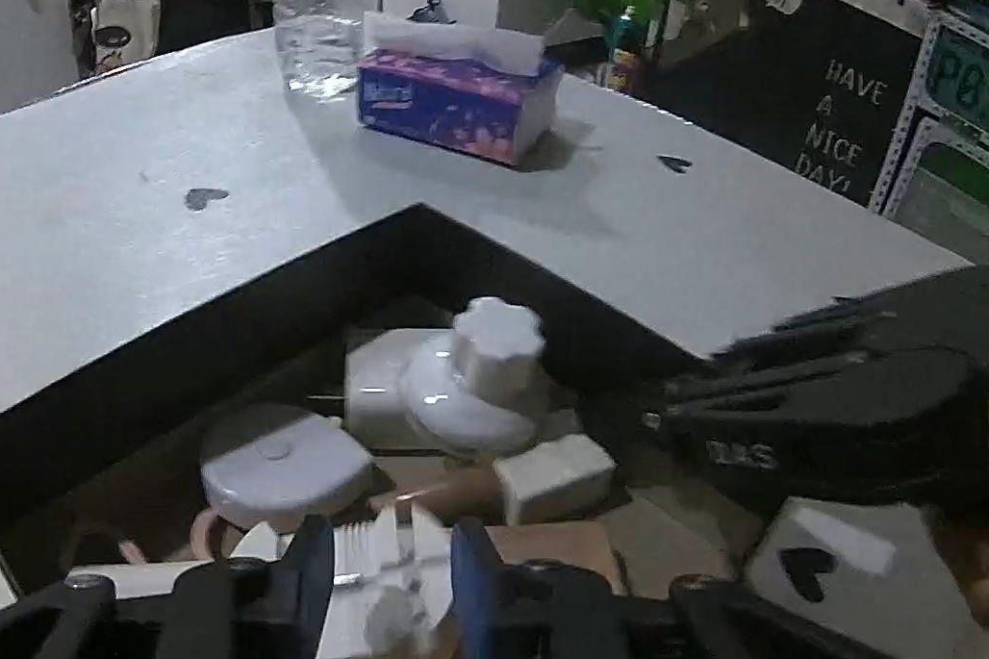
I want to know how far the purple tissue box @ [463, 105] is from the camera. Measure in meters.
Approximately 0.430 meters
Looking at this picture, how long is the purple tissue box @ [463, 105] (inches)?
Approximately 5.2 inches
